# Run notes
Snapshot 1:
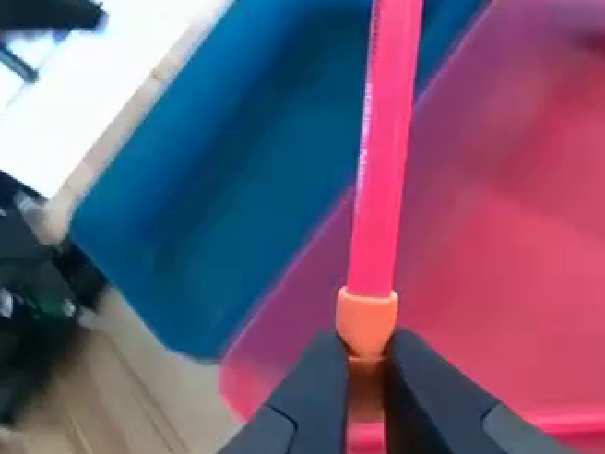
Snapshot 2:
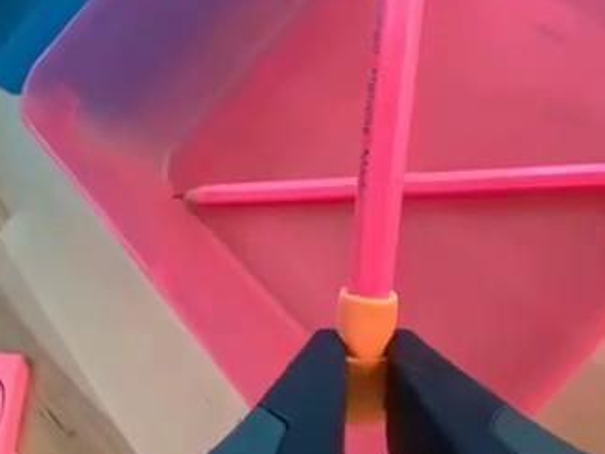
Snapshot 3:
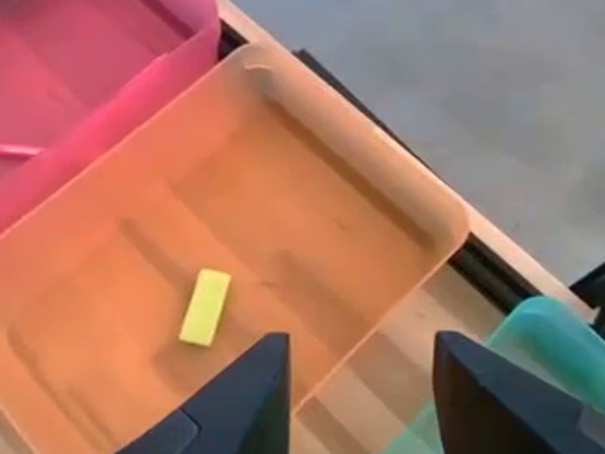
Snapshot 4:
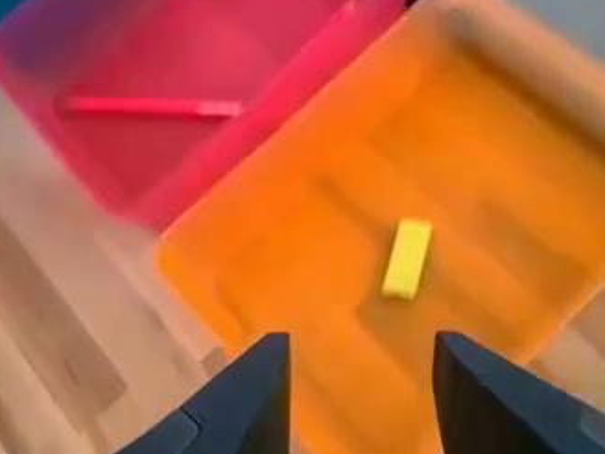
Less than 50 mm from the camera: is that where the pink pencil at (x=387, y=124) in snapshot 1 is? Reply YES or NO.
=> NO
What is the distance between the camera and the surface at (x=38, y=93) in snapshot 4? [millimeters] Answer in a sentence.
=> The depth is 466 mm.
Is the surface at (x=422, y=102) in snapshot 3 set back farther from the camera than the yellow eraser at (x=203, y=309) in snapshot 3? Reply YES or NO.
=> YES
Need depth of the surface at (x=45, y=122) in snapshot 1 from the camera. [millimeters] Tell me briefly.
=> Estimated at 2774 mm.
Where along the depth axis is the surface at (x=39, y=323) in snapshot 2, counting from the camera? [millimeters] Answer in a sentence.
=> The surface at (x=39, y=323) in snapshot 2 sits about 257 mm away.
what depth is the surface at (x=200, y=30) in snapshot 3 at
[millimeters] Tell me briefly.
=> Roughly 438 mm from the viewpoint.
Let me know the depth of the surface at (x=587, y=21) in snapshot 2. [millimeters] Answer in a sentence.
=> The camera is 201 mm from the surface at (x=587, y=21) in snapshot 2.
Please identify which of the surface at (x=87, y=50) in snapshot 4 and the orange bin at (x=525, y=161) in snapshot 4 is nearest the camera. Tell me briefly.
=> The orange bin at (x=525, y=161) in snapshot 4.
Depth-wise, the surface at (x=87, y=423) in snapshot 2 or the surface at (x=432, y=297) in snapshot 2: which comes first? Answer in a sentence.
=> The surface at (x=432, y=297) in snapshot 2 is closest.
